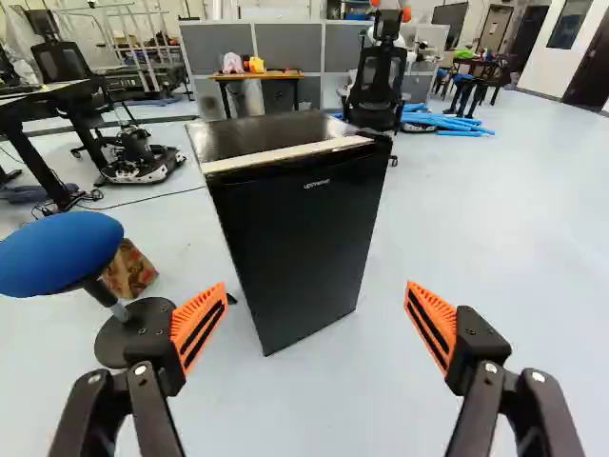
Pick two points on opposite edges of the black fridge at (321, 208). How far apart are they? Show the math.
Physical size ≈ 44.3 cm
Edge pixels: (226, 241), (383, 187)
Apparent size = √((383 − 226)² + (241 − 187)²) = 166 px
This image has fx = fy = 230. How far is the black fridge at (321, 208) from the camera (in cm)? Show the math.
Distance = focal length × physical size ÷ apparent size = 230 × 44.3 ÷ 166 = 61.4 cm
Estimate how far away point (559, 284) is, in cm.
120.1
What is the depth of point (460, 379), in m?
0.113
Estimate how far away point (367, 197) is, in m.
0.646
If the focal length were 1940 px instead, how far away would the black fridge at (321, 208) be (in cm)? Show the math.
Distance = focal length × physical size ÷ apparent size = 1940 × 44.3 ÷ 166 = 517.7 cm
